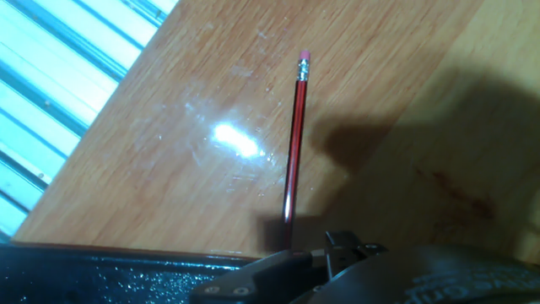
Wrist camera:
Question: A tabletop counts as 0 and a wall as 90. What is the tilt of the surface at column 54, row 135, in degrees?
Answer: 1

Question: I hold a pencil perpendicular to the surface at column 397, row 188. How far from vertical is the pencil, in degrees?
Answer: 0

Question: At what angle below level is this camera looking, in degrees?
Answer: 88

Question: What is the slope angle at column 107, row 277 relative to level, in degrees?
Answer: 1

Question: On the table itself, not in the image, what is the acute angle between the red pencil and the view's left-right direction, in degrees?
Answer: 85

